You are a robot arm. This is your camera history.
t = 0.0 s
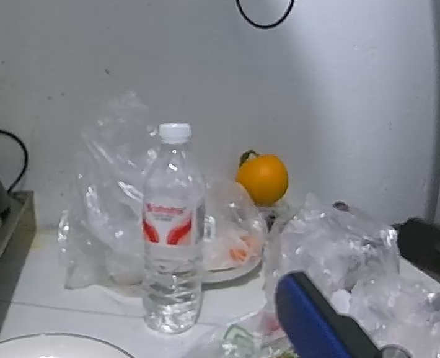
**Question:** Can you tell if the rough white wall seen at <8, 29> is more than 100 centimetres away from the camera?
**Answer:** No.

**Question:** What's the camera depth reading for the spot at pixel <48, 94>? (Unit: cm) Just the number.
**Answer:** 63.3

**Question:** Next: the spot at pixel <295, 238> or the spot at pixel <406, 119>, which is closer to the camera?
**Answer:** spot at pixel <295, 238>

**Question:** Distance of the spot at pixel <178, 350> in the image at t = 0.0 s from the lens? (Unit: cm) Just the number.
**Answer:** 37.3

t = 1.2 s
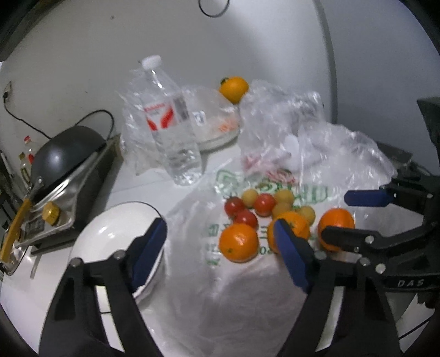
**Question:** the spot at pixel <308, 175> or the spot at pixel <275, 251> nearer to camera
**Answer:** spot at pixel <275, 251>

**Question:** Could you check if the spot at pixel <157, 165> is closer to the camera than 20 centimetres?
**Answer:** No.

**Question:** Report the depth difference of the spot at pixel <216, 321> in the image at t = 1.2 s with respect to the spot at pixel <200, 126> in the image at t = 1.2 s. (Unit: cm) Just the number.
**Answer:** -24.3

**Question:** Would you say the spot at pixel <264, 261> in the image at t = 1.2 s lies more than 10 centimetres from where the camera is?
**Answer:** Yes.

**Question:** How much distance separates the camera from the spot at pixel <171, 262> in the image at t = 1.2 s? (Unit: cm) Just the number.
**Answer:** 13.5

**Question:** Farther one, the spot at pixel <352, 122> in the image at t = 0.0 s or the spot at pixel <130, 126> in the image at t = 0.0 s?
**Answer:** spot at pixel <352, 122> in the image at t = 0.0 s

